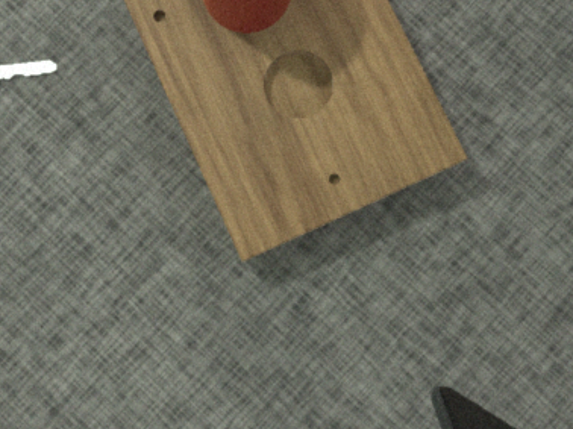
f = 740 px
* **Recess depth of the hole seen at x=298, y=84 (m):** 0.007 m
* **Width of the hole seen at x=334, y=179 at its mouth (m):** 0.005 m
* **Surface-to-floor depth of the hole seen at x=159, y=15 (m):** 0.005 m
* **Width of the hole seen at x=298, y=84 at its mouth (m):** 0.031 m
